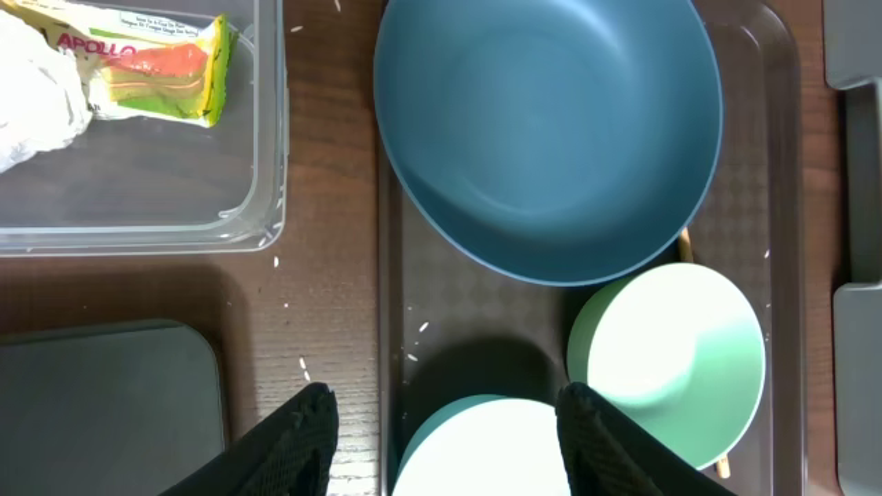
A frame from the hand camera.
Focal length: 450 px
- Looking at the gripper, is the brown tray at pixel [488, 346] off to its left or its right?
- To line up with the brown tray at pixel [488, 346], the gripper must shift right.
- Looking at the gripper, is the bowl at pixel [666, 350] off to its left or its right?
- To line up with the bowl at pixel [666, 350], the gripper must shift right.
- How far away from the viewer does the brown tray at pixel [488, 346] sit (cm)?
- The distance between the lens and the brown tray at pixel [488, 346] is 27.4 centimeters.
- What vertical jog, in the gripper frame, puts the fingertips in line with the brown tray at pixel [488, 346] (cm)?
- The gripper's vertical error to the brown tray at pixel [488, 346], expressed in its own frame, is 10.2 centimeters down.
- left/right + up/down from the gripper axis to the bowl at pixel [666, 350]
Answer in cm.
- The sideways and vertical offset from the gripper's axis to the bowl at pixel [666, 350] is 15.1 centimeters right and 12.2 centimeters down.
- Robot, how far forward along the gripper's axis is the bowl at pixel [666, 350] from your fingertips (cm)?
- The forward distance from the fingertips along the tool axis to the bowl at pixel [666, 350] is 17.0 centimeters.
